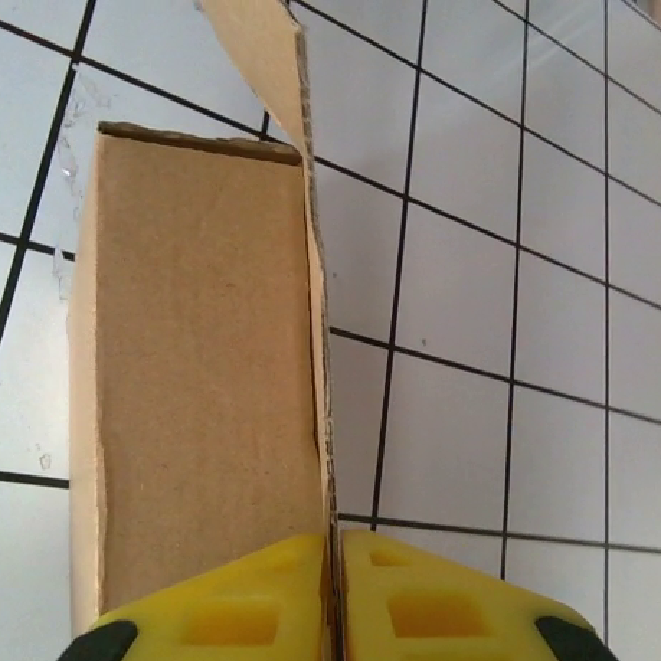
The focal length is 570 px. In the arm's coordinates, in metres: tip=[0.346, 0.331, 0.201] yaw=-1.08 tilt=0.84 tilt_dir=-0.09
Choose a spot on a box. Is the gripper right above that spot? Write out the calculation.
Box: pixel (199, 375)
Where the gripper would land: (249, 542)
Offset right in the image ~ -0.012 m
Offset up in the image ~ 0.035 m
Image right, in the arm's axes = (cos(yaw), sin(yaw)) = (cos(-1.08), sin(-1.08)) = (0.471, -0.882)
Image up, in the arm's axes = (-sin(yaw), cos(yaw)) = (0.882, 0.471)
Move = offset right * image right + offset up * image up = -0.012 * (0.471, -0.882) + 0.035 * (0.882, 0.471) = (0.025, 0.027) m
Target = tip + move = (0.346, 0.331) + (0.025, 0.027) = (0.371, 0.358) m
Distance to move = sqrt(0.025**2 + 0.027**2) = 0.037 m
Lined up (within 0.02 m)? 0.037 >= 0.02, so no
